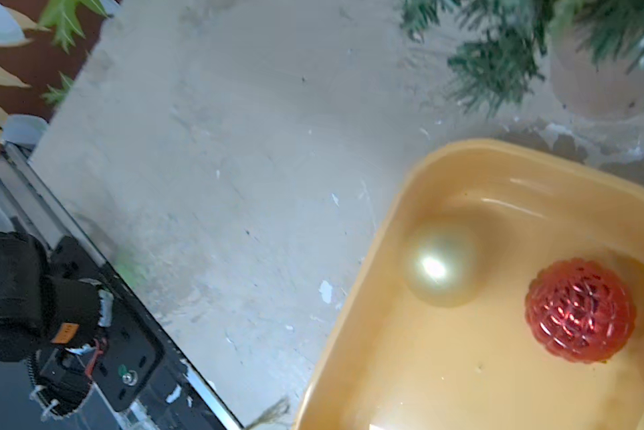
To shift the view from the glittery red ornament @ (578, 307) toward the gold bauble, should the camera pan right or left? Answer in JSON.
=> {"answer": "left"}
Suppose two grippers wait at opposite side edges of the image. Which one, right or left, has the longer reach to the glittery red ornament? Answer in JSON.
=> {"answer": "left"}
The gold bauble would linger in the frame longest under a pan in which direction, left or right? Answer in JSON.
=> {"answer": "right"}
If this photo were flipped top-to-bottom, on which side of centre would the yellow tray @ (440, 385) be: left or right? Answer in JSON.
=> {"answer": "right"}
